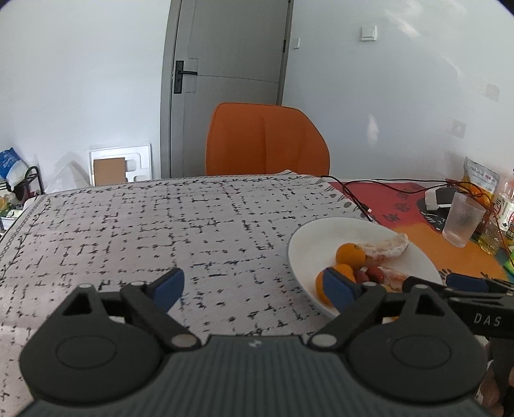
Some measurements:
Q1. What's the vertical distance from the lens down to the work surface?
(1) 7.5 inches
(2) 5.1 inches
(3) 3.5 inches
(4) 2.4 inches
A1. 1

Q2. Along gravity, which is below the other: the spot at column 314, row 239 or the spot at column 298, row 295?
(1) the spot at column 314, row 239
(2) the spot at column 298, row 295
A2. 2

